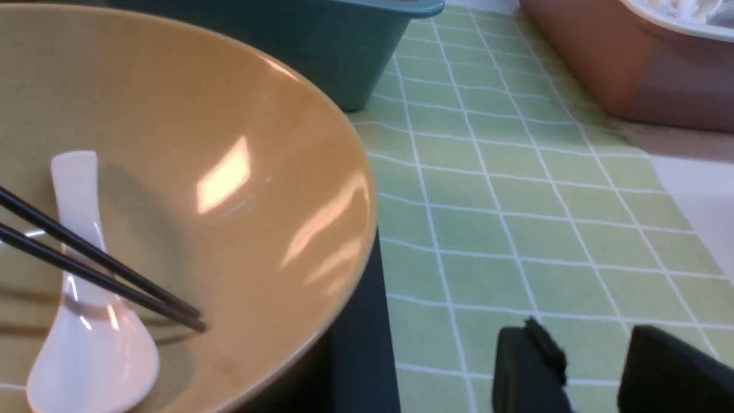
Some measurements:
Q: How much depth separates the point at column 342, row 237 from the point at column 617, row 152?
A: Around 23 cm.
Q: How much depth separates the point at column 276, row 100 from the point at column 565, row 92?
A: Around 24 cm.
Q: Estimate how far from the lens the point at column 36, row 268 is.
A: Around 25 cm.
